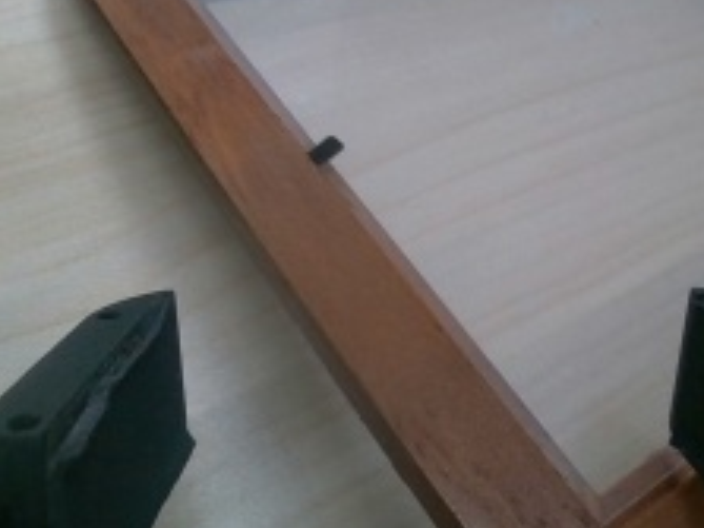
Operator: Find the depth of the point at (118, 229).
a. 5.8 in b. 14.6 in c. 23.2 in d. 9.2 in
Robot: a
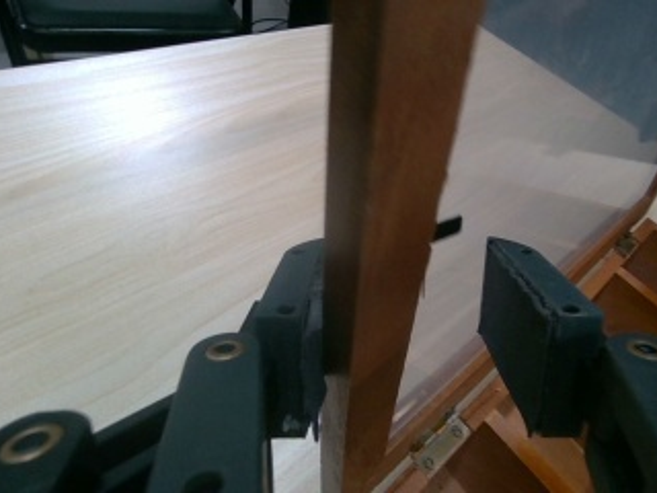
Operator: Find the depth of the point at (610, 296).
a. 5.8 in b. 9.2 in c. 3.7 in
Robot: b
